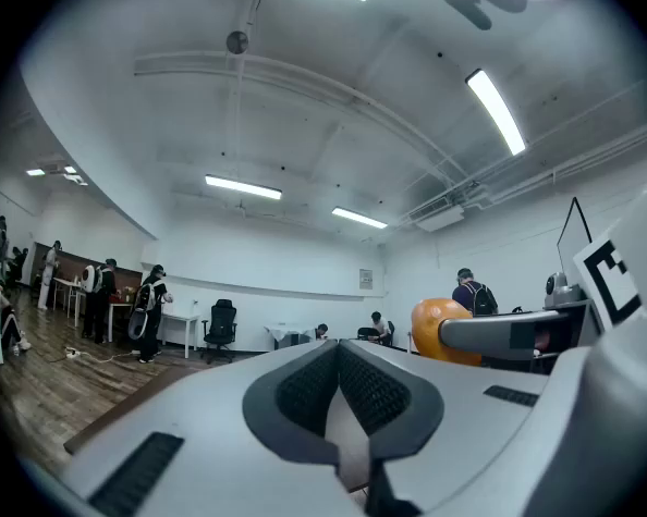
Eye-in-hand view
Along the viewing axis, the spot at pixel (x=186, y=193) lies beyond the spot at pixel (x=449, y=197) by 0.55 metres.
From the viewpoint of this photo, the spot at pixel (x=237, y=292) is 3.57 metres away.
In camera coordinates, the spot at pixel (x=405, y=311) has a depth of 4.07 metres.
The z-distance from the camera to the spot at pixel (x=206, y=211) is 3.60 metres.
The spot at pixel (x=291, y=189) is at a depth of 3.41 metres.
The spot at pixel (x=378, y=225) sits 3.41 metres from the camera.
